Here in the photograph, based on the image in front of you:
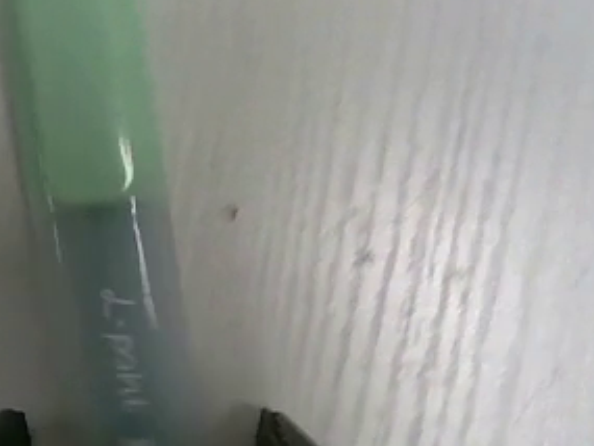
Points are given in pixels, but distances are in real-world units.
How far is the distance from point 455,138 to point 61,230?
72 millimetres

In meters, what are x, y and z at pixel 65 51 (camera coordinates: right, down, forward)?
(-0.040, -0.030, 0.142)

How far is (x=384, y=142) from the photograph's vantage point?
6.03 inches

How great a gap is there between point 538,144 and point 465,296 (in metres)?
0.03

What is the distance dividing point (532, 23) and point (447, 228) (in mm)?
39

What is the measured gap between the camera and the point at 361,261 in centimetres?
15.1

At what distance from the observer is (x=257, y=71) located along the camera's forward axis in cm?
15.1

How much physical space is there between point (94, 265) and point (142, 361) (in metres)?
0.02

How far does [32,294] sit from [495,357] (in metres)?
0.09

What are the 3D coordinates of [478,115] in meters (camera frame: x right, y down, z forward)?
(0.032, -0.018, 0.156)

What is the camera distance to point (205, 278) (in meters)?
0.15

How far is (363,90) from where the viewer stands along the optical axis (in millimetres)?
153

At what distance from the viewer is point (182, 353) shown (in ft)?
0.48

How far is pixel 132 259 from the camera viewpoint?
144 millimetres

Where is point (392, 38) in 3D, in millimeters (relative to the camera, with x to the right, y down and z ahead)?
(16, -32, 155)

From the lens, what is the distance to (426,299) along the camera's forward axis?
0.500 ft

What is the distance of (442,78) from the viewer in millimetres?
155

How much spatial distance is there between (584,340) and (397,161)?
4.7 centimetres
